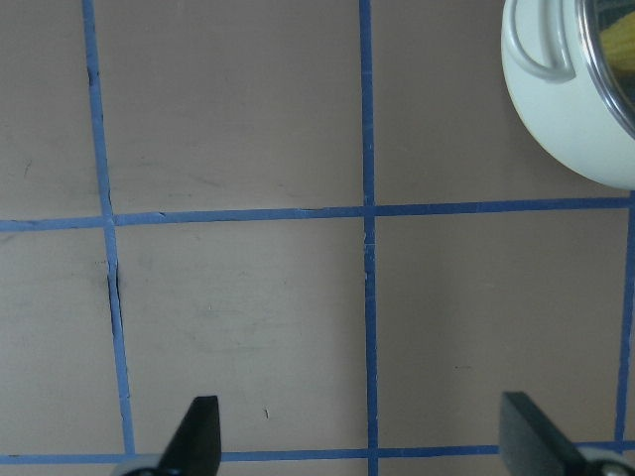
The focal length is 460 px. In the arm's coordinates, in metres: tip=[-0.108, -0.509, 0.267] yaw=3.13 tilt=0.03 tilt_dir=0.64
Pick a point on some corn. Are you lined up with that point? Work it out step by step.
Corn: at (618, 37)
Going straight down, the gripper lands at: (340, 265)
Gap right in the picture ≈ 0.194 m
Gap up in the picture ≈ 0.176 m
Picture right, in the arm's axes = (cos(yaw), sin(yaw)) = (cos(3.13), sin(3.13)) = (-1.000, 0.012)
Picture up, in the arm's axes = (-sin(yaw), cos(yaw)) = (-0.012, -1.000)
Move = gap right × picture right + gap up × picture up = 0.194 × (-1.000, 0.012) + 0.176 × (-0.012, -1.000) = (-0.196, -0.174) m
New position = tip + move = (-0.108, -0.509) + (-0.196, -0.174) = (-0.304, -0.683) m
Length of the move = √((-0.196)² + (-0.174)²) = 0.262 m
Lined up (within 0.02 m)? 0.262 ≥ 0.02, so no
